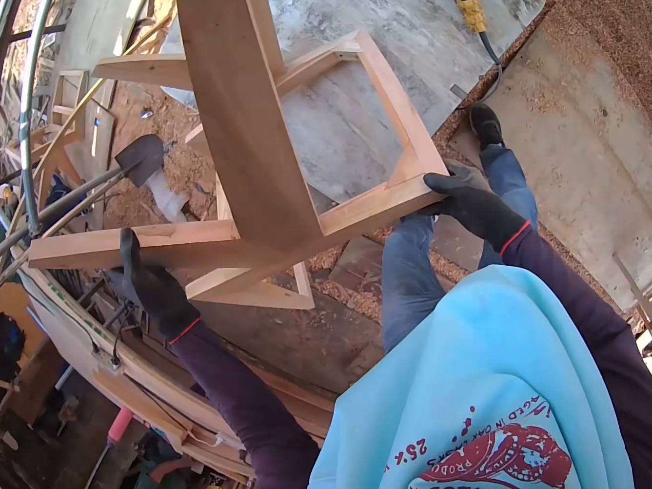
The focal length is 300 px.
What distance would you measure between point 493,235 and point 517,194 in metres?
0.395

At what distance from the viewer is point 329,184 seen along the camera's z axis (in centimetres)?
85.5

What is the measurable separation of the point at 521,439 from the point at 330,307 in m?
1.413

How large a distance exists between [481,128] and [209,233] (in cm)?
97.3

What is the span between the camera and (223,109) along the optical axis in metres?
0.199

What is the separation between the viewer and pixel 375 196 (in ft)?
1.465

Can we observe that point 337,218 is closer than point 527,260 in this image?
No

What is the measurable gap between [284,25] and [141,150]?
4.085 ft

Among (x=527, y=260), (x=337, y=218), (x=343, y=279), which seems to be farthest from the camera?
(x=343, y=279)

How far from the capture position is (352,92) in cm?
69.8

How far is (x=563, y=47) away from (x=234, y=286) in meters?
1.333

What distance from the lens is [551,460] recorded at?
3.66 inches

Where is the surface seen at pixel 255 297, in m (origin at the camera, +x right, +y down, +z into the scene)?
(-0.156, 0.114, 0.642)

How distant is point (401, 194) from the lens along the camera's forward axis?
0.437 meters

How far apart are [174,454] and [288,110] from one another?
78.10 inches

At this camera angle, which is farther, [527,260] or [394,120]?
[394,120]

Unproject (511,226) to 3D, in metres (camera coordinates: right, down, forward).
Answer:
(0.255, -0.028, 0.358)

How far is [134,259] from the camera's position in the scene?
1.050 feet

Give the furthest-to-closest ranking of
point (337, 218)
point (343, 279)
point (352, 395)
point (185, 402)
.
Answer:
point (343, 279) → point (185, 402) → point (337, 218) → point (352, 395)

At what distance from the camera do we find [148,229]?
356 millimetres

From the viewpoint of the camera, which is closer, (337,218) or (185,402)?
(337,218)

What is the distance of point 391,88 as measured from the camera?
0.488m

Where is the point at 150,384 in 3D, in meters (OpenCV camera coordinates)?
(-0.657, 0.491, 0.869)
